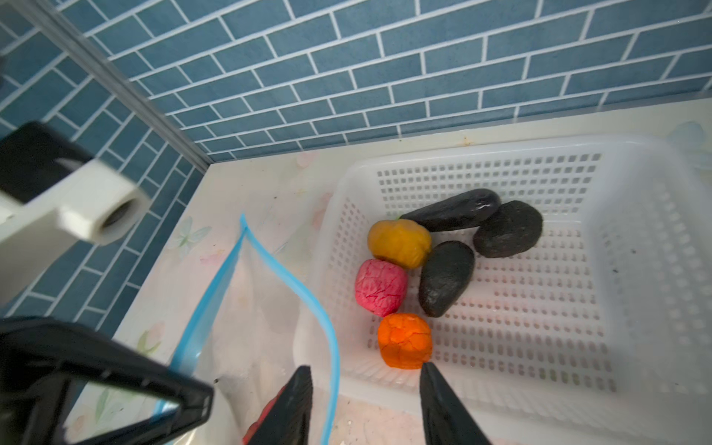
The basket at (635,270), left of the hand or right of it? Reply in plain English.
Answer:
The basket at (635,270)? right.
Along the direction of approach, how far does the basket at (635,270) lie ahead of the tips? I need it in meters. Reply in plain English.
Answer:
Looks like 0.144 m.
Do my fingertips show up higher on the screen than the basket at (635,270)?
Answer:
No.
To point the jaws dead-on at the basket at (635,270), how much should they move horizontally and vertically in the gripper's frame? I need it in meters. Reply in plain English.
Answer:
You'd move 0.277 m to the right and 0.057 m down.
